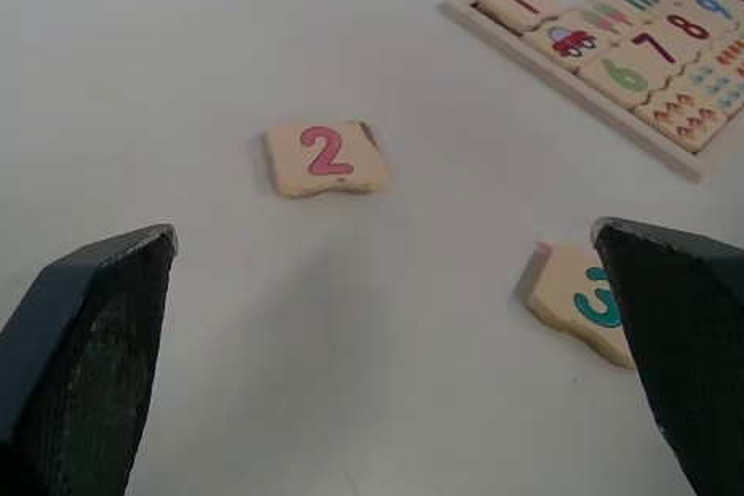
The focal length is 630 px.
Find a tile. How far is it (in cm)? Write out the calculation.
Position in the image: (316, 157)
Opposite edges: (270, 162), (382, 155)
Size in pixels = sqrt((382 - 270)**2 + (162 - 155)**2) = 112 px
Real size ~ 3.6 cm
Depth = focal length * real size / size in pixels = 630 * 3.6 / 112 = 20.2 cm
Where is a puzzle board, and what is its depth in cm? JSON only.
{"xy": [682, 50], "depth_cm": 28.8}
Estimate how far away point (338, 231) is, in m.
0.178
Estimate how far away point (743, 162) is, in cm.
24.2
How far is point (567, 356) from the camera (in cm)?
16.5
